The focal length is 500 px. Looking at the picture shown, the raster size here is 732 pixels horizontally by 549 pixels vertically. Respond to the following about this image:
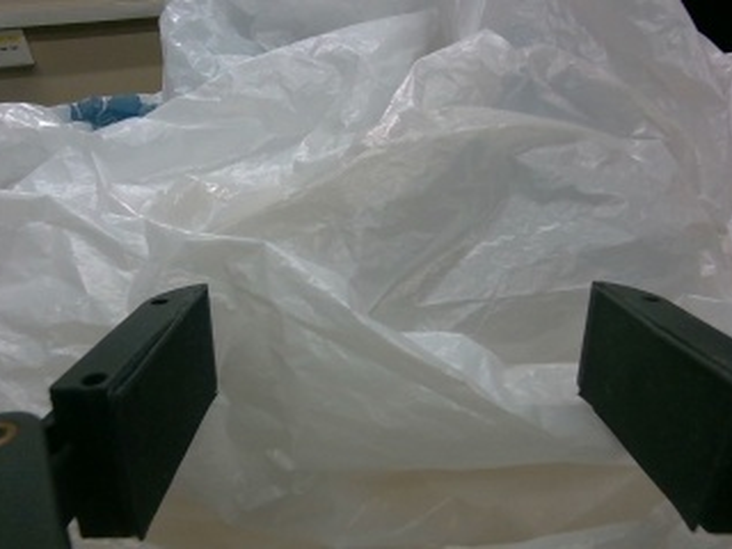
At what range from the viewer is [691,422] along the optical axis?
0.238 ft

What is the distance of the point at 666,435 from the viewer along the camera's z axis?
3.04 inches

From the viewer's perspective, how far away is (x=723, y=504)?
0.069 m

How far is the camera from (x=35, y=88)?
1.277m

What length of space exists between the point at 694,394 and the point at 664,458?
13 mm

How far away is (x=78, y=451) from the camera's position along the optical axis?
64 millimetres

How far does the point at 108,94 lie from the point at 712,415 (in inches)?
62.73

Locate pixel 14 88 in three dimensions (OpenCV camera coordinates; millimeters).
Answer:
(-905, -481, 1256)

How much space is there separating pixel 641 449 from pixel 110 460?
0.082 metres

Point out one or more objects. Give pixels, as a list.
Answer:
- bag (424, 229)

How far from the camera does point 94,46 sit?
129.3 cm

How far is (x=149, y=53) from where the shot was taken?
136.3cm

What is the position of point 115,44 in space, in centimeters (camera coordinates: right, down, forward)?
(-67.2, -61.6, 131.2)

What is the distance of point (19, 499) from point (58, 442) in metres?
0.016

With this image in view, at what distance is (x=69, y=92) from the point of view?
1321mm
